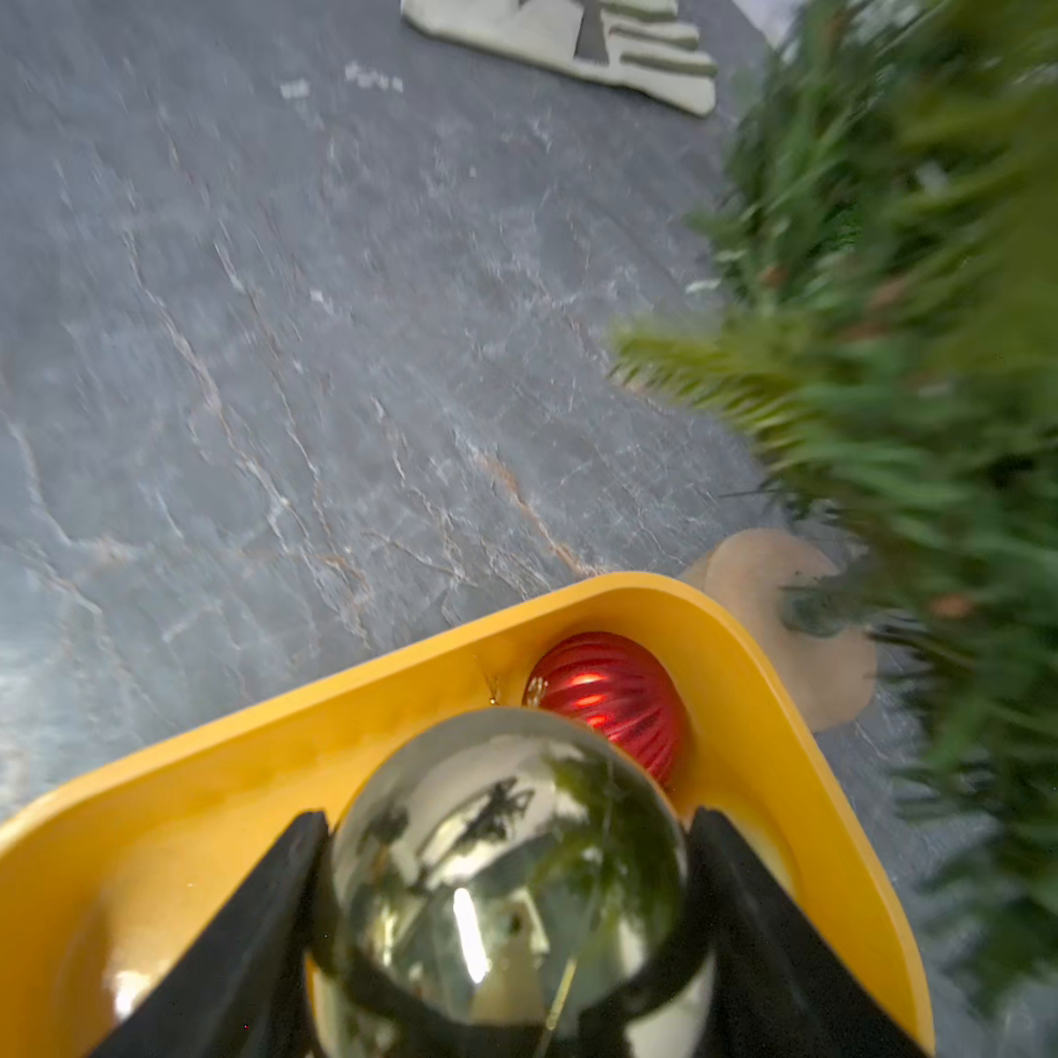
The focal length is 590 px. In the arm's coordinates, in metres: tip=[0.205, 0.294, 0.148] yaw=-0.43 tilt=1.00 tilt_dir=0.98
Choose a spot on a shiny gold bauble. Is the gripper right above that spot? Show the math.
Shiny gold bauble: at (510, 879)
Spot straight below the gripper: (504, 852)
Offset right in the picture ~ -0.007 m
Offset up in the picture ~ -0.003 m
Picture right, in the arm's axes = (cos(yaw), sin(yaw)) = (cos(-0.43), sin(-0.43)) = (0.909, -0.417)
Picture up, in the arm's axes = (-sin(yaw), cos(yaw)) = (0.417, 0.909)
Move = offset right * picture right + offset up * picture up = -0.007 * (0.909, -0.417) + (-0.003) * (0.417, 0.909) = (-0.008, 0.000) m
Goal = tip + move = (0.205, 0.294) + (-0.008, 0.000) = (0.197, 0.294) m
Distance to move = sqrt((-0.008)**2 + 0.000**2) = 0.008 m
Lined up (within 0.02 m)? 0.008 < 0.02, so yes
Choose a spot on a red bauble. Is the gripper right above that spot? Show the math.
Red bauble: at (611, 702)
Spot straight below the gripper: (504, 852)
Offset right in the picture ~ 0.056 m
Offset up in the picture ~ 0.044 m
Picture right, in the arm's axes = (cos(yaw), sin(yaw)) = (cos(-0.43), sin(-0.43)) = (0.909, -0.417)
Picture up, in the arm's axes = (-sin(yaw), cos(yaw)) = (0.417, 0.909)
Move = offset right * picture right + offset up * picture up = 0.056 * (0.909, -0.417) + 0.044 * (0.417, 0.909) = (0.069, 0.017) m
Goal = tip + move = (0.205, 0.294) + (0.069, 0.017) = (0.274, 0.311) m
Distance to move = sqrt(0.069**2 + 0.017**2) = 0.071 m
Lined up (within 0.02 m)? 0.071 >= 0.02, so no
